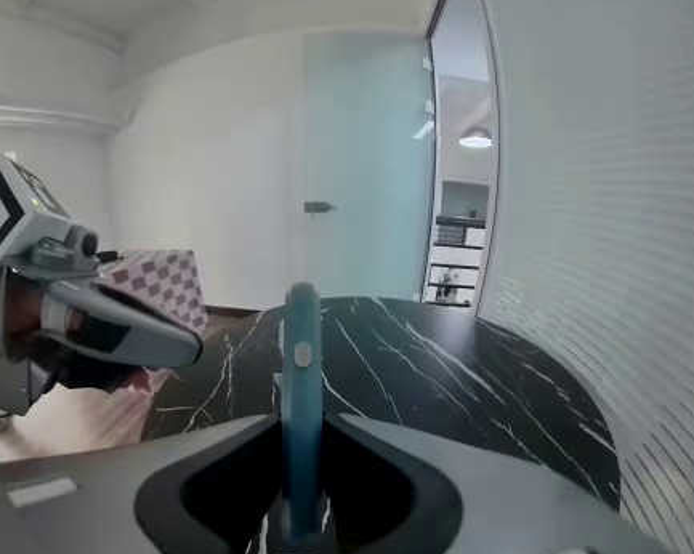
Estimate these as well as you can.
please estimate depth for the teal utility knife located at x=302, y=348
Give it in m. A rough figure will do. 0.10
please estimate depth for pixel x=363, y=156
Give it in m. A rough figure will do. 1.66
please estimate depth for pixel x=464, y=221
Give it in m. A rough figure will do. 2.03
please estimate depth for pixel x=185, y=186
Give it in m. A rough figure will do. 1.79
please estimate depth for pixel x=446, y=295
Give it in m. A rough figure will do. 2.28
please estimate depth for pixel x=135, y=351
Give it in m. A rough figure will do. 0.11
